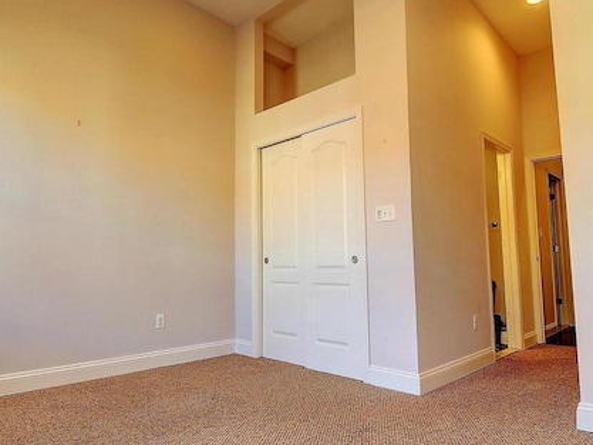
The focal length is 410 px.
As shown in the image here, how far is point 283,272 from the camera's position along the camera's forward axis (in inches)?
148

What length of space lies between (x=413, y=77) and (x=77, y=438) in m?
3.02

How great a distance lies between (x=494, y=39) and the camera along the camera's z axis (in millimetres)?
4268

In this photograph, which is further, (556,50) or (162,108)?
(162,108)

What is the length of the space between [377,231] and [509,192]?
220 cm

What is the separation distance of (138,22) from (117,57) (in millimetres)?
422

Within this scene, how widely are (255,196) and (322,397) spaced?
206 cm

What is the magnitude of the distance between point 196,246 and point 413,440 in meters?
2.54

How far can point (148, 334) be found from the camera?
336 centimetres

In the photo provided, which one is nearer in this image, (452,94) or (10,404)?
(10,404)

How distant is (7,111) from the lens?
276cm

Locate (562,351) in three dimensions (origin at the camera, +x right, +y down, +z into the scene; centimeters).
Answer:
(258, 126, 397)

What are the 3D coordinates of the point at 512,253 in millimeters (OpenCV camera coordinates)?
(2259, 337, 4307)

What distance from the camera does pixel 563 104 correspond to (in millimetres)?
2189

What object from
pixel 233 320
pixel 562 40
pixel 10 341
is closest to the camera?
pixel 562 40

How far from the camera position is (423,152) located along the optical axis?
2989mm

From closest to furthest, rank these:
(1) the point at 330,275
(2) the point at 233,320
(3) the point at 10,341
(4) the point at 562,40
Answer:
(4) the point at 562,40, (3) the point at 10,341, (1) the point at 330,275, (2) the point at 233,320

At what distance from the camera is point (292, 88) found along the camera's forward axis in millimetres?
4842

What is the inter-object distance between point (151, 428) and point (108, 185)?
1964 millimetres

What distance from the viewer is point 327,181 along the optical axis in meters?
3.44

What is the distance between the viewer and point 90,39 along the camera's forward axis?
324 cm

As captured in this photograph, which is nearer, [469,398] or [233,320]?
[469,398]

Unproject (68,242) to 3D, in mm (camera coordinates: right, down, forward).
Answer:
(-1693, 153, 2969)
